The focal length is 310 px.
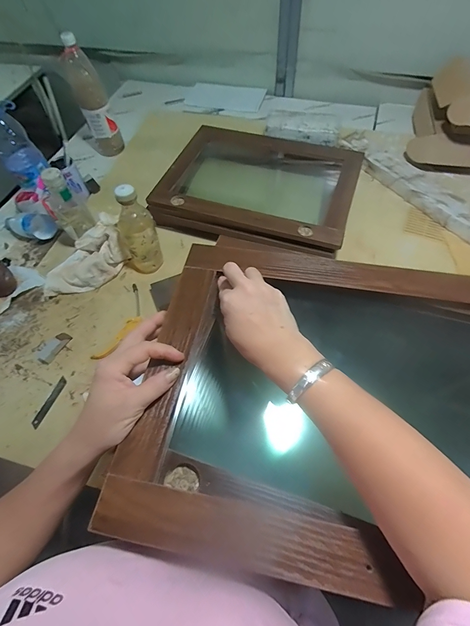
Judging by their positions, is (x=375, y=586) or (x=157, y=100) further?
(x=157, y=100)

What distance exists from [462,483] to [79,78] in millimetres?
1149

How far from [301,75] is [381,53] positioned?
0.885ft

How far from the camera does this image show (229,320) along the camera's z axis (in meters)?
0.334

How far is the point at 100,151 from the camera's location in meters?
1.007

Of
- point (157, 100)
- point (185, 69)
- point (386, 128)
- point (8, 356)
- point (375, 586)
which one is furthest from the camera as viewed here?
point (185, 69)

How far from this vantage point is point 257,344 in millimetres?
324

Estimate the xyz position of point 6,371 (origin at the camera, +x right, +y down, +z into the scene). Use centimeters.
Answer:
(-46.3, 11.8, 63.7)

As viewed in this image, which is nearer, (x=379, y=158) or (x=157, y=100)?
(x=379, y=158)

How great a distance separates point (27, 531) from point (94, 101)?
40.86 inches

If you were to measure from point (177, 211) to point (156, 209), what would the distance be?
0.057 metres

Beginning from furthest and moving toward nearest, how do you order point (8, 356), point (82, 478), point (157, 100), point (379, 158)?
point (157, 100), point (379, 158), point (8, 356), point (82, 478)

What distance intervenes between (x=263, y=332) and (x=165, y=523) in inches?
7.54

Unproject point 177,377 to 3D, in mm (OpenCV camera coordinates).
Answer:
(-62, 69, 339)

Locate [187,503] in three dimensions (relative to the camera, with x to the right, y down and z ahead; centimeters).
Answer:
(-4.3, 17.1, 28.2)

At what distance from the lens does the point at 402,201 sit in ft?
2.851

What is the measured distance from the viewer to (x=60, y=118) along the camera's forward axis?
1540 mm

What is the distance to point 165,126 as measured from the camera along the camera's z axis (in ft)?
3.446

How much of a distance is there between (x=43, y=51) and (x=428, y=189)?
158.3cm

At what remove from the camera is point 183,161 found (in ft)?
2.738

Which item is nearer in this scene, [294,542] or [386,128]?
[294,542]

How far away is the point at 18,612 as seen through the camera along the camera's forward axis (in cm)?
21.8

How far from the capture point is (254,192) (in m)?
1.454
